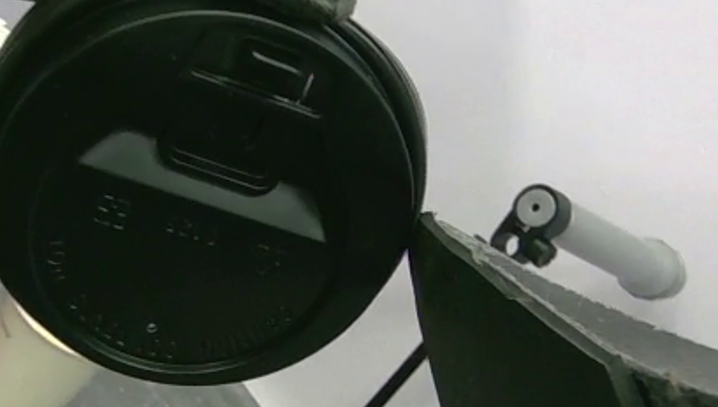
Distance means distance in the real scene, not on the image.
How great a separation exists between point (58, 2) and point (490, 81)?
2.340ft

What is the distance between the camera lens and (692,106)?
2.344 feet

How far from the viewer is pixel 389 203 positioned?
139 millimetres

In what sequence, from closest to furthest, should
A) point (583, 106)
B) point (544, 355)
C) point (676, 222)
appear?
point (544, 355) → point (676, 222) → point (583, 106)

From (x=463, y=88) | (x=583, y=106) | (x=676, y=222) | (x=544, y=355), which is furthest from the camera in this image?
(x=463, y=88)

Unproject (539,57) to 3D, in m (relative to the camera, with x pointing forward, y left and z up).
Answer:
(0.786, -0.172, 0.144)

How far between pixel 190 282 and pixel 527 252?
1.310 feet

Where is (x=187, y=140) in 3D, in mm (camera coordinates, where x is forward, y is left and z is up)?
(127, 29, 11)

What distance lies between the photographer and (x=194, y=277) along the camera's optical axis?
0.136 metres

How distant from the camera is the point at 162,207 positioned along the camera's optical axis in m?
0.129

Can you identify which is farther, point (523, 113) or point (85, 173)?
point (523, 113)

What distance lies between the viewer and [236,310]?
0.141 metres

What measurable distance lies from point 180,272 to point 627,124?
66.5cm

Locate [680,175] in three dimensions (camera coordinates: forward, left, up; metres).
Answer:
(0.715, -0.267, 0.026)

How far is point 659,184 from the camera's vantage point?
28.44 inches

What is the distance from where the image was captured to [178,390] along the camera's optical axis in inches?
29.21

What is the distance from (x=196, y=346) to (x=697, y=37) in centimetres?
68.2

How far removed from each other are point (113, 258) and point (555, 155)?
26.59 inches

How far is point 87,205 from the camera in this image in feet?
0.416

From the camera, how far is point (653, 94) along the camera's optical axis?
731 millimetres

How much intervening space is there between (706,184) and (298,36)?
64.9 cm

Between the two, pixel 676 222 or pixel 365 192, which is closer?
pixel 365 192
